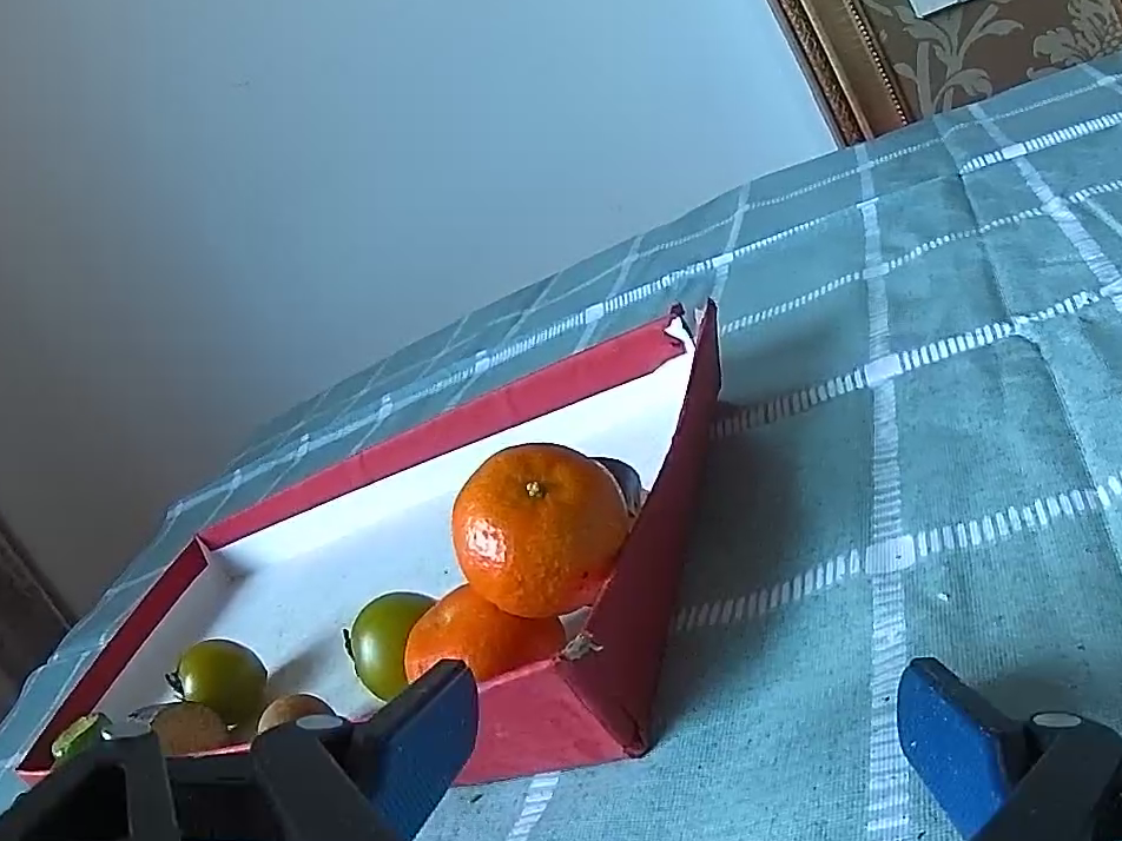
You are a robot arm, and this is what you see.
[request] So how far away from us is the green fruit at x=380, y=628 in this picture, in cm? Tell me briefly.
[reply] Roughly 24.9 cm from the viewpoint.
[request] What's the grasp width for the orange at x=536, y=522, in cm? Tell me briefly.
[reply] I'd estimate 4.1 cm.
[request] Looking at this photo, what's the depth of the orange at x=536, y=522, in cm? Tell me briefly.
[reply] 20.5 cm.
